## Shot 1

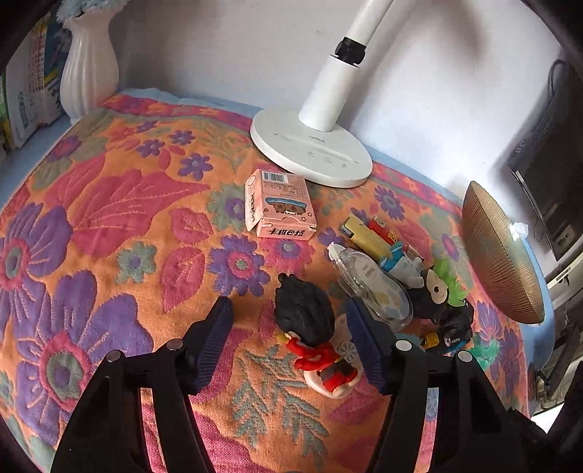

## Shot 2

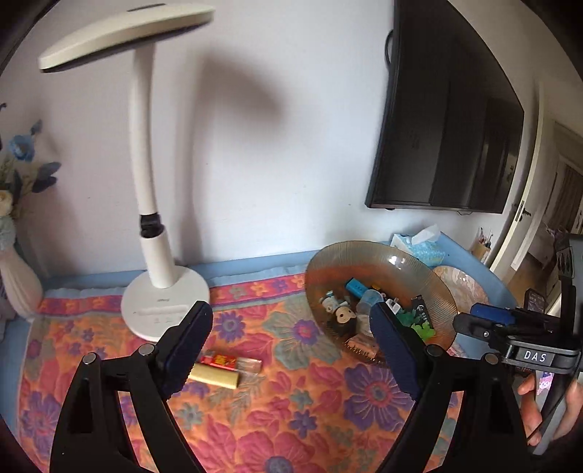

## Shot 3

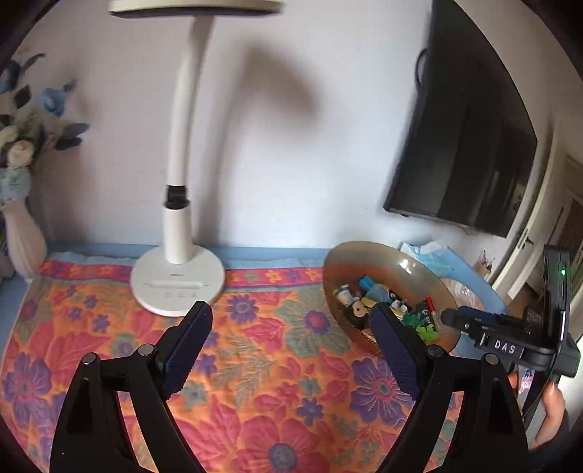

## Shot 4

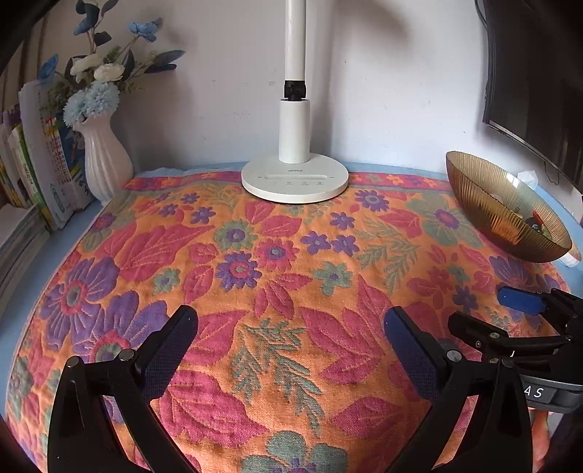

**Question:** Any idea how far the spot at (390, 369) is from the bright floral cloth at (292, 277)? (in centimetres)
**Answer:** Around 10.7 cm.

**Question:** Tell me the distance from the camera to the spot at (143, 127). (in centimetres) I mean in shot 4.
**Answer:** Roughly 34.8 cm.

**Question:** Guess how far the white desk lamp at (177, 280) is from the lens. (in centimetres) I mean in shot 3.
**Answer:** Roughly 31.1 cm from the viewpoint.

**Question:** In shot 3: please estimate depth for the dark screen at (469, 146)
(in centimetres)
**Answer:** The camera is 35.0 cm from the dark screen at (469, 146).

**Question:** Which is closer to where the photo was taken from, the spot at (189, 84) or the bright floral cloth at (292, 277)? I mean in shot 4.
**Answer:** The bright floral cloth at (292, 277), it seems.

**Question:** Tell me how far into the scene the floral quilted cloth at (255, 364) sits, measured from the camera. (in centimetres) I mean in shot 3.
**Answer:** 24.8 cm.

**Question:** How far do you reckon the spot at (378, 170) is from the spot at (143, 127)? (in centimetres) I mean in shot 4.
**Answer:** Approximately 47.4 cm.

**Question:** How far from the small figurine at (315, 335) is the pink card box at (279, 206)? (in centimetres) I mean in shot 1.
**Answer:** 8.9 cm

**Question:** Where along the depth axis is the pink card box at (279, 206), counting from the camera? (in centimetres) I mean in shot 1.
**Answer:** Its depth is about 15.4 cm.

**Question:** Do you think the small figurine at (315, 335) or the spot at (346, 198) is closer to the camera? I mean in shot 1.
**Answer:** The small figurine at (315, 335), by the look of it.

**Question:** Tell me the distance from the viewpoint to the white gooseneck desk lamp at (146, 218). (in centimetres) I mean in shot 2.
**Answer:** The depth is 27.1 cm.

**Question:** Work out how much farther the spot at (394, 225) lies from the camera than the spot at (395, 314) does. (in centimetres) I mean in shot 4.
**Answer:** My estimate is 14.5 cm.

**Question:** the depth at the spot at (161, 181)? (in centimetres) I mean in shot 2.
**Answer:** Its depth is about 32.5 cm.

